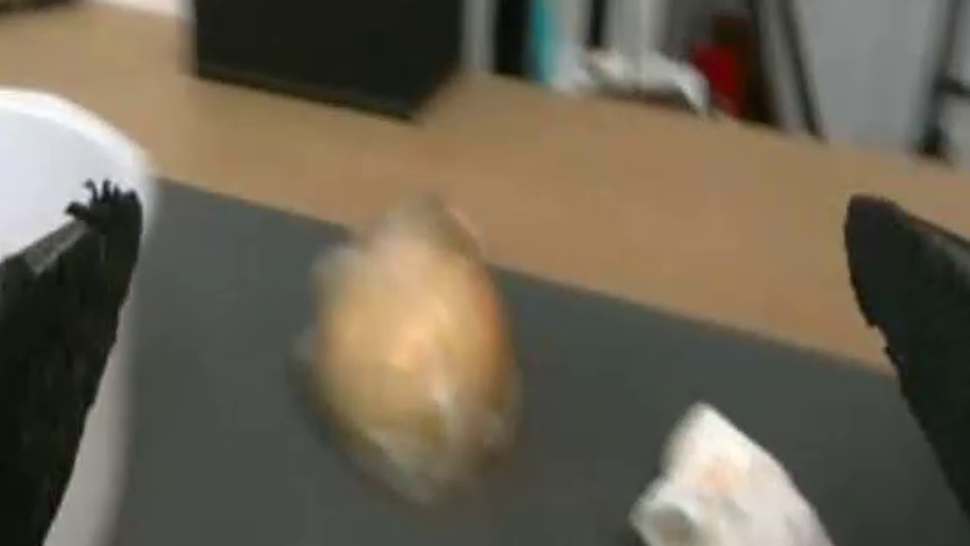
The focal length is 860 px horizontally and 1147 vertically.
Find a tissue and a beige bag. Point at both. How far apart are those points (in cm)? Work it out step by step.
Tissue: at (747, 538), depth: about 28.1 cm
Beige bag: at (409, 347), depth: about 34.3 cm
Gap across the image: about 12.0 cm
Depth gap = 34.3 - 28.1 = 6.2 cm
Straight-line distance = sqrt(gap across the image^2 + depth gap^2) = sqrt(12.0^2 + 6.2^2) = 13.5 cm
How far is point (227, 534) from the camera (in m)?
0.322
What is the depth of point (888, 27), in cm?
260.5
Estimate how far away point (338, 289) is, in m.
0.362
